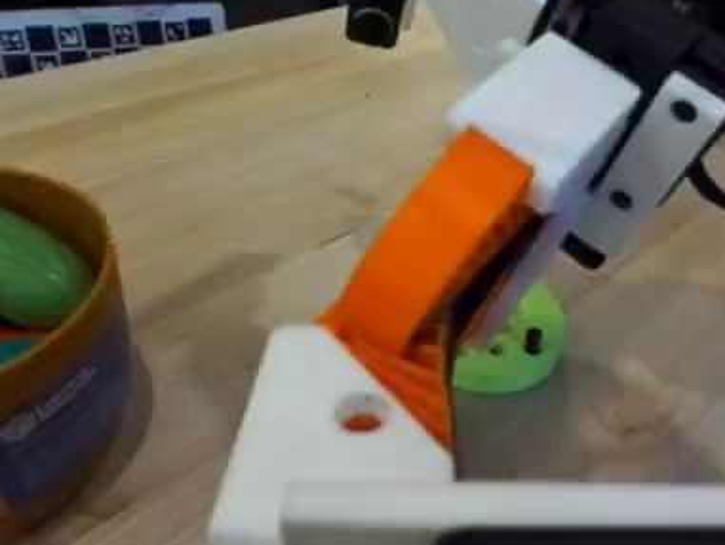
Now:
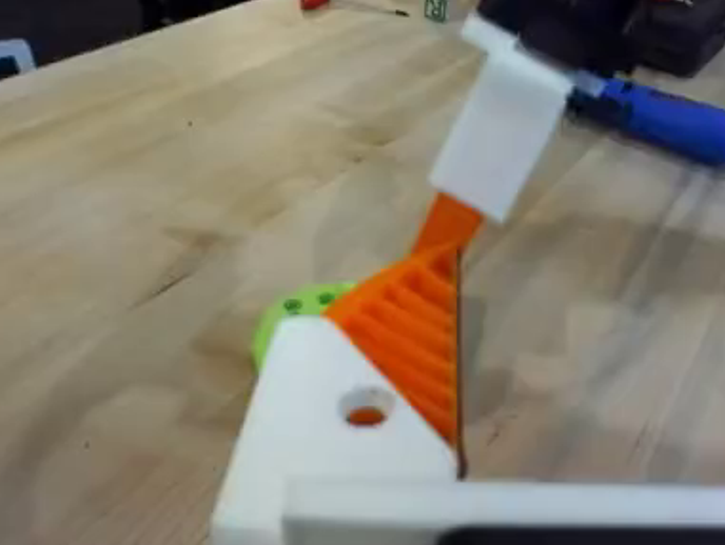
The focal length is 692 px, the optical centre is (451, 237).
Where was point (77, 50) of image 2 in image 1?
[262, 18]
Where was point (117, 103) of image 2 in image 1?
[305, 68]
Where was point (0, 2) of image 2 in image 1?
out of view
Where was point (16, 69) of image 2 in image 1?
[209, 29]
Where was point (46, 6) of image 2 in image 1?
out of view
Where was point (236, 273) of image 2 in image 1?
hidden
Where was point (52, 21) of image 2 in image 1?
out of view
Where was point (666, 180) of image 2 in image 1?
out of view
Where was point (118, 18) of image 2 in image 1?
out of view
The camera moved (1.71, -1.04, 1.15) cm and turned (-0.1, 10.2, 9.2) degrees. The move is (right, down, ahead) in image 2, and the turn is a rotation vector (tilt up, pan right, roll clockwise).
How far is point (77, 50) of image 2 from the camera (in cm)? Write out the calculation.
In image 1: (262, 18)
Lens distortion: small
With the camera's turn undone = (262, 18) rotated by (0.1, -10.2, -9.2) degrees = (85, 46)
Disparity in x = 85 - 77 = 8 px, too small to triangulate
Estimated depth ~ 264.0 cm
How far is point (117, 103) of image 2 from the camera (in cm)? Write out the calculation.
In image 1: (305, 68)
Lens distortion: small
With the camera's turn undone = (305, 68) rotated by (0.1, -10.2, -9.2) degrees = (143, 94)
Disparity in x = 143 - 117 = 26 px
Pixels from centre = 143 - 451 = -308 px
Depth = (focal length * move right - pixels from centre * move ahead) / disparity = (692 * 1.71 - (-308) * 1.15) / 26 = (1183.32 - (-354.2)) / 26 = 1537.52 / 26 = 59.1 cm
